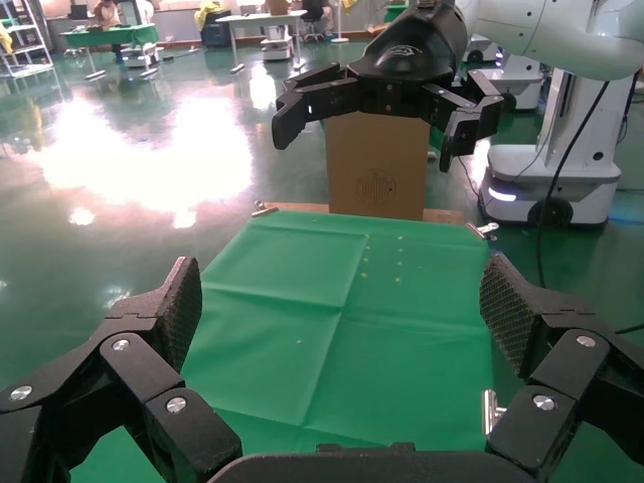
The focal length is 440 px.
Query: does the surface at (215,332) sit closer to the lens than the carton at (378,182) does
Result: yes
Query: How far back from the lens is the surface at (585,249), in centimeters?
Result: about 210.6 cm
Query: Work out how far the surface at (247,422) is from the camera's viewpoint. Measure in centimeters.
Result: about 64.0 cm
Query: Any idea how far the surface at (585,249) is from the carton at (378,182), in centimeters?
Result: about 109.4 cm
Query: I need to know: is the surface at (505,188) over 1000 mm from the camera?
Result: yes
